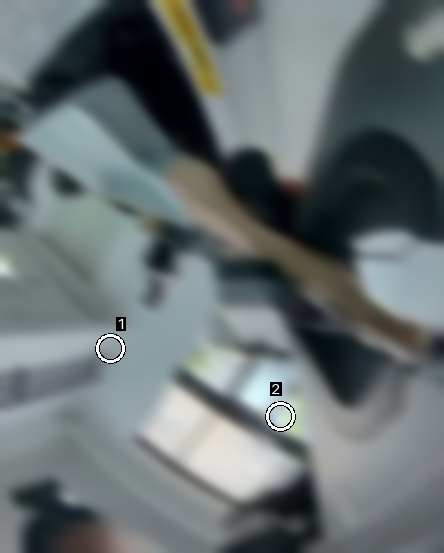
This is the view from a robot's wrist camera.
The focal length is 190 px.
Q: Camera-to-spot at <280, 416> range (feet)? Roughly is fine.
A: about 9 ft
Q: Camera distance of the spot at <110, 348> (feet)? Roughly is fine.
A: about 9 ft
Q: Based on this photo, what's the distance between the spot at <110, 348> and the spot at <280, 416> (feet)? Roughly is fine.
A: about 10 ft
